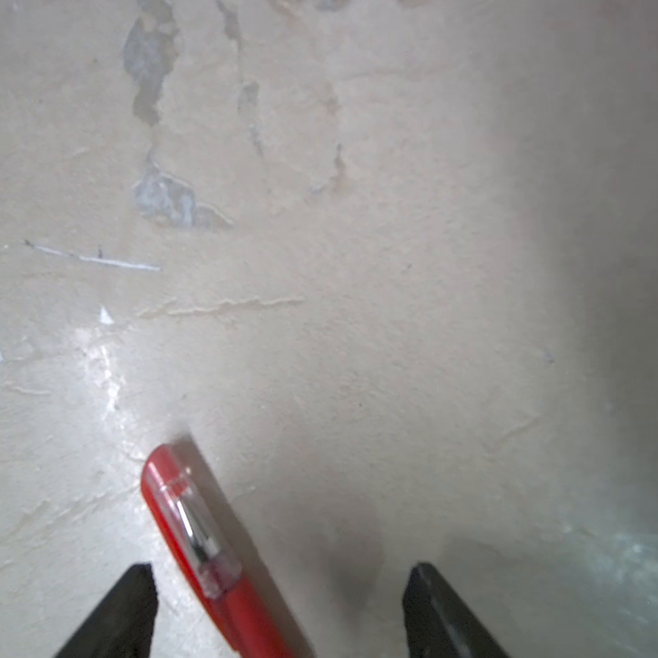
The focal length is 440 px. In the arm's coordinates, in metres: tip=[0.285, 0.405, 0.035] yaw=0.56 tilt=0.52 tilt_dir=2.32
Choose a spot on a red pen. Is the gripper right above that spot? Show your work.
Red pen: at (204, 558)
Where the gripper would land: (284, 558)
Offset right in the picture ≈ -0.020 m
Offset up in the picture ≈ 0.003 m
Picture right, in the arm's axes = (cos(yaw), sin(yaw)) = (cos(0.56), sin(0.56)) = (0.847, 0.531)
Picture up, in the arm's axes = (-sin(yaw), cos(yaw)) = (-0.531, 0.847)
Move = offset right · picture right + offset up · picture up = -0.020 · (0.847, 0.531) + 0.003 · (-0.531, 0.847) = (-0.019, -0.008) m
Target = tip + move = (0.285, 0.405) + (-0.019, -0.008) = (0.266, 0.397) m
Distance to move = √((-0.019)² + (-0.008)²) = 0.021 m
Lined up (within 0.02 m)? 0.021 ≥ 0.02, so no
